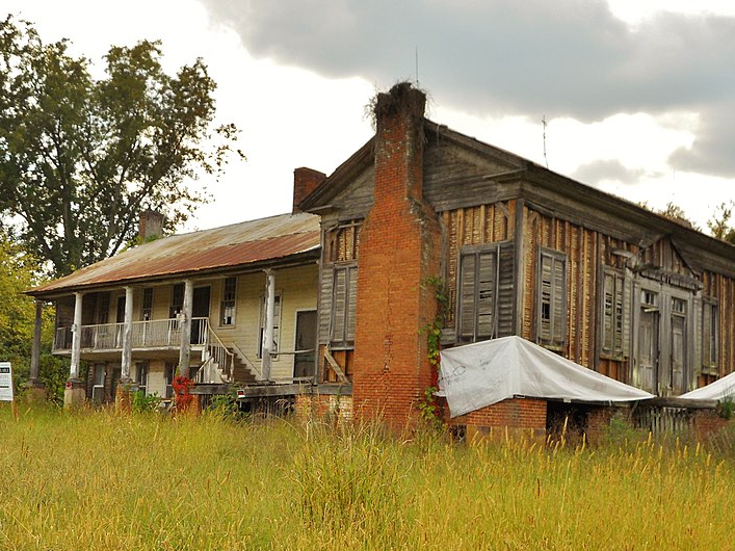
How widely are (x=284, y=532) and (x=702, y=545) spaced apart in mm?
3205

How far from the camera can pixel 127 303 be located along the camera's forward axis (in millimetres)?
27655

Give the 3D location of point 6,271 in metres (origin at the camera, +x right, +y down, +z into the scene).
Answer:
(-14.36, -0.14, 37.04)

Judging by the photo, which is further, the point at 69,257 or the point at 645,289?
the point at 69,257

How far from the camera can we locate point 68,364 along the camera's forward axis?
35.5 meters

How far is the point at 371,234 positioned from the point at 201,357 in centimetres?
1085

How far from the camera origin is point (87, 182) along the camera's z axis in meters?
44.1

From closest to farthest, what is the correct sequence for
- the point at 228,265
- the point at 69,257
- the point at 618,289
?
the point at 618,289 < the point at 228,265 < the point at 69,257

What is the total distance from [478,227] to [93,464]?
896 centimetres

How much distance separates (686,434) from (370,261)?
6.64 m

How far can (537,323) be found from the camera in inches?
654

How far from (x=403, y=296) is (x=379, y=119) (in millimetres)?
3645

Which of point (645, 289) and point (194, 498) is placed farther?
point (645, 289)

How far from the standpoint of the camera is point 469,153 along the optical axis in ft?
57.2

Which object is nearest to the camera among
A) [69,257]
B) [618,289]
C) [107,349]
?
[618,289]

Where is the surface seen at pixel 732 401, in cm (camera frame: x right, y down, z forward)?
(760, 263, 1910)

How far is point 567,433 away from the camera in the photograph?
1670 centimetres

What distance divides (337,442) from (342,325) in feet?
33.7

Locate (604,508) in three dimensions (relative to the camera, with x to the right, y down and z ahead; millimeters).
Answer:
(1935, 1905, 7492)

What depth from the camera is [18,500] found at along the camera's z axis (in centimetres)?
849

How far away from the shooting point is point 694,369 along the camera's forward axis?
20872 millimetres

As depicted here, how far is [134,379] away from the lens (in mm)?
30205

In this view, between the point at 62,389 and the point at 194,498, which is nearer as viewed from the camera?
the point at 194,498
